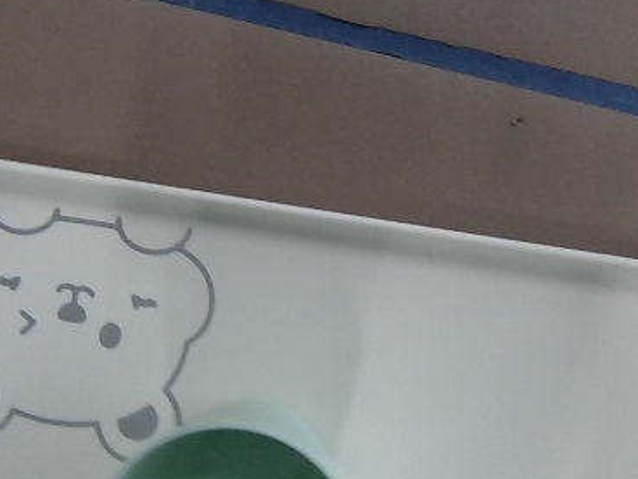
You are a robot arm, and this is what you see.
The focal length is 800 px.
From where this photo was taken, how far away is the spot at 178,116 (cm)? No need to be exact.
30

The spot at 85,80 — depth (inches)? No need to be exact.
12

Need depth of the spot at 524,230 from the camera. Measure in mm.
301

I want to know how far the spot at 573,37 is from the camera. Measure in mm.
301

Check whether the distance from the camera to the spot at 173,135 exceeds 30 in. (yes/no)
no

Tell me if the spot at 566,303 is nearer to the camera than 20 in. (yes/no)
yes

